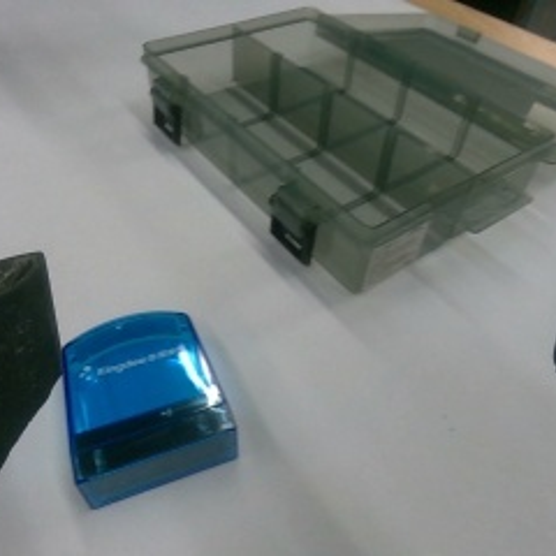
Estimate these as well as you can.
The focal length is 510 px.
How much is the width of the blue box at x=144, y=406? 4.8 cm or so.
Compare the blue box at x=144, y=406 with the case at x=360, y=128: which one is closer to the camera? Should be the blue box.
